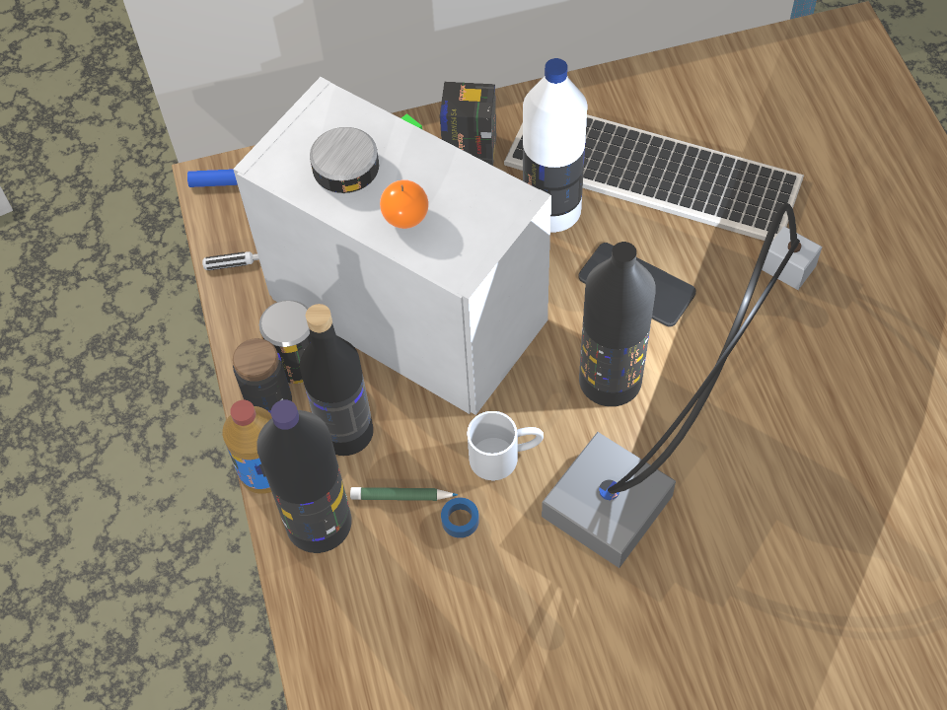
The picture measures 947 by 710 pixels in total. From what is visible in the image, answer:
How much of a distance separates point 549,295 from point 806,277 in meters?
0.37

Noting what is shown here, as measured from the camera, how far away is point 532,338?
197.6 cm

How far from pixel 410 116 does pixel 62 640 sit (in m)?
1.26

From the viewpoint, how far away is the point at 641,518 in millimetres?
1782

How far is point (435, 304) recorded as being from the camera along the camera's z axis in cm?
172.3

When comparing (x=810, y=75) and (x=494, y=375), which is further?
(x=810, y=75)

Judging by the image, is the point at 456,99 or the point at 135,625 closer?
the point at 456,99

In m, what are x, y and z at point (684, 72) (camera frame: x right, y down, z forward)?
(0.336, -0.452, 2.226)

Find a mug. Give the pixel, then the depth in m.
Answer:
(496, 444), 1.894 m

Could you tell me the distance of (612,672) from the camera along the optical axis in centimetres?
173.3

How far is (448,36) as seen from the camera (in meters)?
2.45

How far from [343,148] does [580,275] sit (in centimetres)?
44.6

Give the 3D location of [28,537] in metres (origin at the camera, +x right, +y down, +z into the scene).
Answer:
(-0.890, 0.366, 2.784)

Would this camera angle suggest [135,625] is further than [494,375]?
Yes

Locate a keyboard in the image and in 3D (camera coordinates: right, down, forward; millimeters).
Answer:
(681, 177), at (313, -267, 2098)

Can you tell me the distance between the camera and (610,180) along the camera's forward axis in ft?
6.89

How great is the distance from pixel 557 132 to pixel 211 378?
131.9 cm

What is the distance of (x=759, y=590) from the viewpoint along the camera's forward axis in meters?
1.78

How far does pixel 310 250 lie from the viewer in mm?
1823
